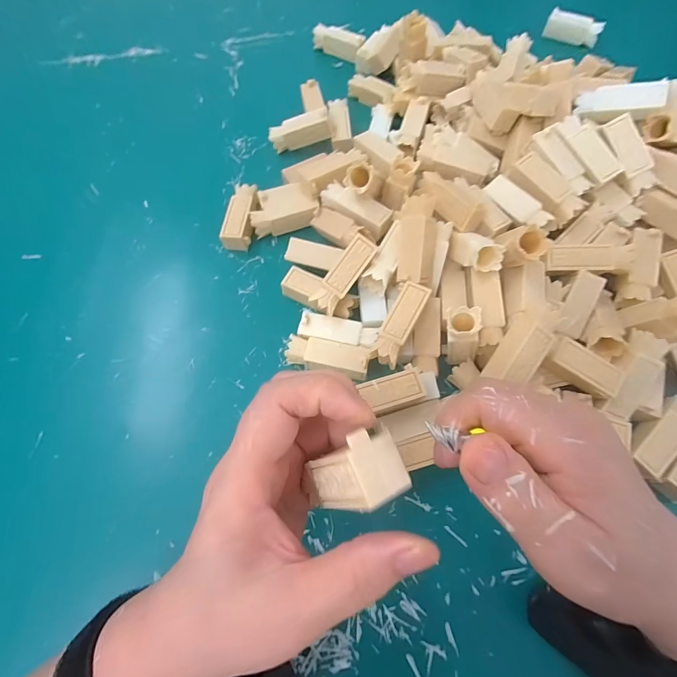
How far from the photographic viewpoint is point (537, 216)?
0.279m

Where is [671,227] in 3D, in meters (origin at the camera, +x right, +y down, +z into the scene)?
(0.253, -0.085, 0.276)

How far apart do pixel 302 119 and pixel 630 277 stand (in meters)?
0.316

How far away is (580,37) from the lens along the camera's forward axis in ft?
1.405

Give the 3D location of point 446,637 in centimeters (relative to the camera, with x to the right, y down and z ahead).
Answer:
(6.4, 17.7, 21.6)

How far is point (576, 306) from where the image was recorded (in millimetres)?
266

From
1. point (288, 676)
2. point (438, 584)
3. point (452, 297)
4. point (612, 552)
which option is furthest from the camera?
point (452, 297)

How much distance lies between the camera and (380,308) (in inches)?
11.10

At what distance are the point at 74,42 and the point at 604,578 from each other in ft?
2.294

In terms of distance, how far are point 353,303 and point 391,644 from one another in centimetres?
22.1

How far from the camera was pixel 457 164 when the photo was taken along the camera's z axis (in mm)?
310

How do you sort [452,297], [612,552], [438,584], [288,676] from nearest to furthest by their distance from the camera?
[612,552] < [288,676] < [438,584] < [452,297]

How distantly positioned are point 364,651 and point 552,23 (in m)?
0.643

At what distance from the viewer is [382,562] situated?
4.80 inches

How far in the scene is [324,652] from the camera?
212mm

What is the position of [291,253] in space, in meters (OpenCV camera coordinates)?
(-0.039, -0.070, 0.300)

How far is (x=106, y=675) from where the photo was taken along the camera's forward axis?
0.137m

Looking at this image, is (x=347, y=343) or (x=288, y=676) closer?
(x=288, y=676)

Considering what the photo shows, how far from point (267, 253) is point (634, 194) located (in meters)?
0.303

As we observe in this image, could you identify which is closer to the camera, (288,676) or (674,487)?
(288,676)

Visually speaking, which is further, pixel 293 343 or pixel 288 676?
pixel 293 343

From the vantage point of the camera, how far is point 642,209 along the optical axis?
28.9 centimetres

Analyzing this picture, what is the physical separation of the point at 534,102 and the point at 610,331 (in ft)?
0.636
